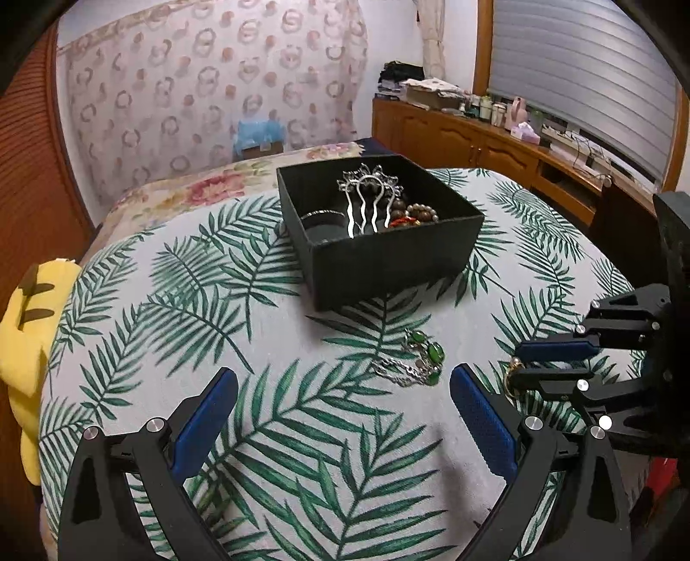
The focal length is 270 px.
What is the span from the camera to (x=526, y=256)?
228mm

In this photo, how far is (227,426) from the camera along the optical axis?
0.122m

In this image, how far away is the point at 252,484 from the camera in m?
0.102

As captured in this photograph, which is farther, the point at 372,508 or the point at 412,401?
the point at 412,401

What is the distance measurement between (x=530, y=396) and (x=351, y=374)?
0.119 meters

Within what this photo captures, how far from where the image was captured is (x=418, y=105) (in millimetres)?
1436

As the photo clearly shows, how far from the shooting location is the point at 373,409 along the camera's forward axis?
0.436 ft

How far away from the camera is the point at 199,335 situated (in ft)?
0.530

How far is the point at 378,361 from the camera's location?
0.500 feet

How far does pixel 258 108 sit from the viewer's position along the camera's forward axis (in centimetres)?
153.5

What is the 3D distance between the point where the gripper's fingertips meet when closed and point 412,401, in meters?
0.046

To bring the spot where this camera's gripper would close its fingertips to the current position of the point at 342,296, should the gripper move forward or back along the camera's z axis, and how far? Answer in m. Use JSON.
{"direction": "forward", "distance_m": 0.042}

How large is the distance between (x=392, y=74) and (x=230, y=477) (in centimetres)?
235.2

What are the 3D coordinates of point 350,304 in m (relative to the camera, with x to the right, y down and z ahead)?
(0.004, 0.007, 0.182)

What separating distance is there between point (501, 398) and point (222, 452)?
0.442 ft

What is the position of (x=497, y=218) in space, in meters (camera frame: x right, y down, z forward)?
(0.185, -0.091, 0.274)

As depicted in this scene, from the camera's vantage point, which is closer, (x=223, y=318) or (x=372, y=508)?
(x=372, y=508)

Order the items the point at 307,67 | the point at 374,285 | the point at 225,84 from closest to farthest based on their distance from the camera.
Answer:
the point at 374,285 → the point at 225,84 → the point at 307,67

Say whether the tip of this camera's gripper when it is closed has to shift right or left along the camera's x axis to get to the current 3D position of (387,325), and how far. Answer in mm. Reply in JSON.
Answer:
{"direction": "right", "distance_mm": 28}

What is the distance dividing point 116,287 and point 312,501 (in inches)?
9.96

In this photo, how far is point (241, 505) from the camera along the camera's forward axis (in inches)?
3.66

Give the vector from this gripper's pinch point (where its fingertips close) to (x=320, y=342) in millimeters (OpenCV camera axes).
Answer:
(-15, -4, 31)

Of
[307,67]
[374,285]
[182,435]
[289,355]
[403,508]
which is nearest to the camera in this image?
[182,435]

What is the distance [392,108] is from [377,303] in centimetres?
208.7

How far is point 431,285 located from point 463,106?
1.836 meters

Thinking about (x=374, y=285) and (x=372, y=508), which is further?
(x=374, y=285)

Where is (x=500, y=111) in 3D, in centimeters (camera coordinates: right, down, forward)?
(96.7, -113.3, 114.6)
